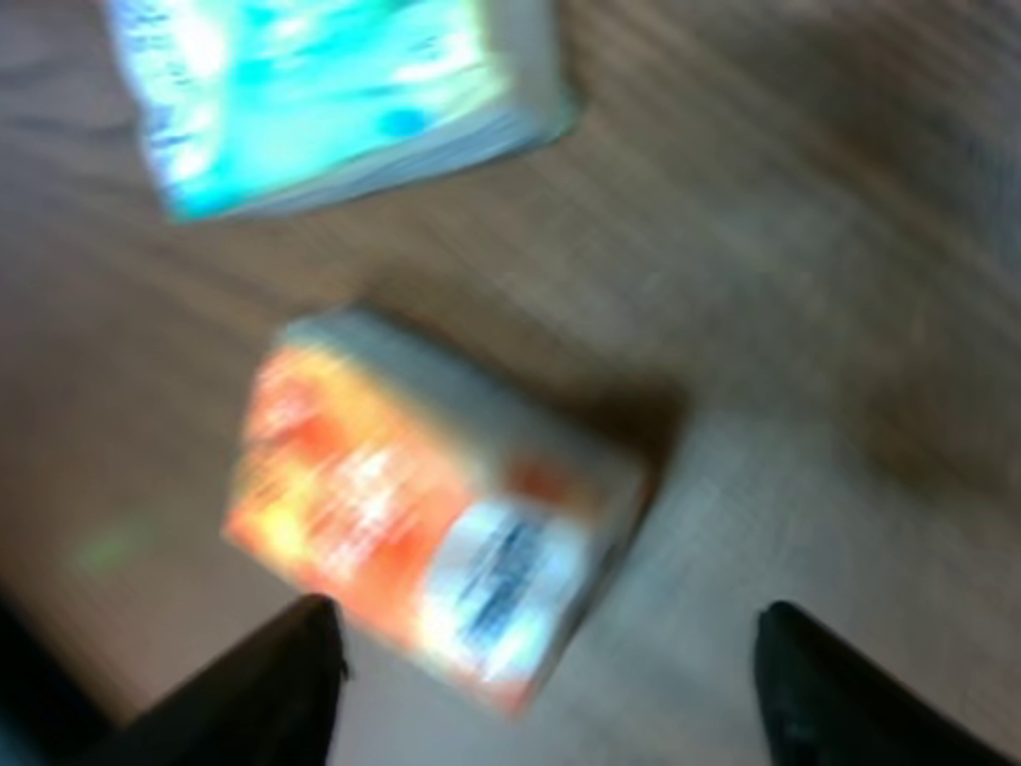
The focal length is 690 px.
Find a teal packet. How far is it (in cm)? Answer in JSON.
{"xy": [320, 103], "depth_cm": 10.5}
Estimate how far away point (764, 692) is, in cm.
9.2
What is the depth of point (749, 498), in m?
0.12
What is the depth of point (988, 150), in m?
0.10
